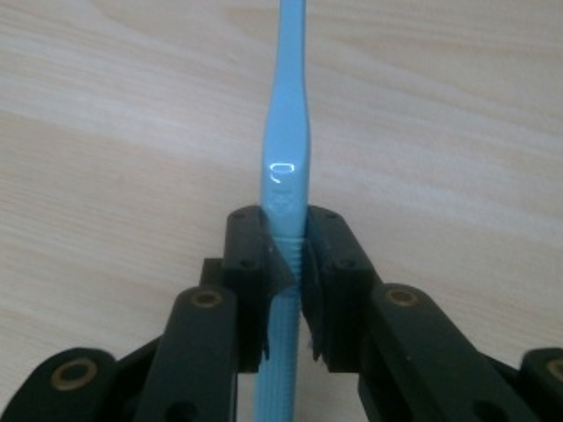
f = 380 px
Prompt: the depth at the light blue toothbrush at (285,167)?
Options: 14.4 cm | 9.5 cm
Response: 9.5 cm

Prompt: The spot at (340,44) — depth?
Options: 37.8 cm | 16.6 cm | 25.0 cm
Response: 16.6 cm

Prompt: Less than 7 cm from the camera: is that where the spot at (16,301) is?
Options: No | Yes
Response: No

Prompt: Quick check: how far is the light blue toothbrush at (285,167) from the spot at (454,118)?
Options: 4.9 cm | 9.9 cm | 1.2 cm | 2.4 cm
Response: 9.9 cm

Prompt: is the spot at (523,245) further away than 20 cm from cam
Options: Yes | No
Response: No

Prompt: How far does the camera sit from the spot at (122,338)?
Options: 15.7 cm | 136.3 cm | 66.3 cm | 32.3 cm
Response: 15.7 cm

